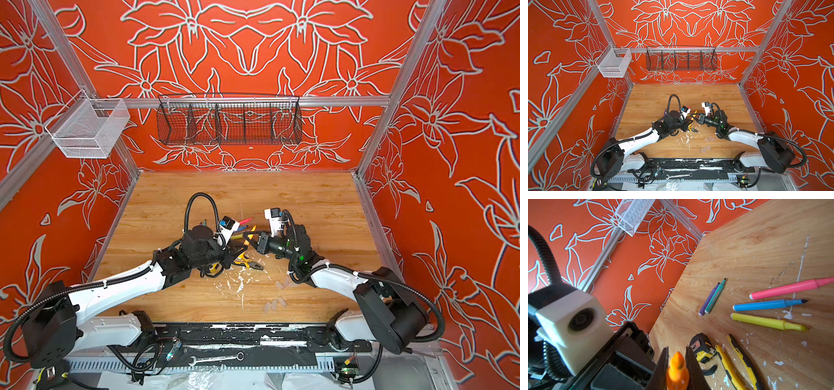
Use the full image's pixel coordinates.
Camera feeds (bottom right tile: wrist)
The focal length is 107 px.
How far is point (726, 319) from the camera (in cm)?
28.3
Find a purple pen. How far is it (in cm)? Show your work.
Location: (709, 299)
Edges: (700, 315), (718, 282)
Apparent span = √((718 − 700)² + (315 − 282)²) = 38 px
True span ≈ 12.2 cm
Depth = focal length × true span / apparent span = 107 × 12.2 / 38 = 34.4 cm
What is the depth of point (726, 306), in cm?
30.2
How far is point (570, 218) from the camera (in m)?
0.515
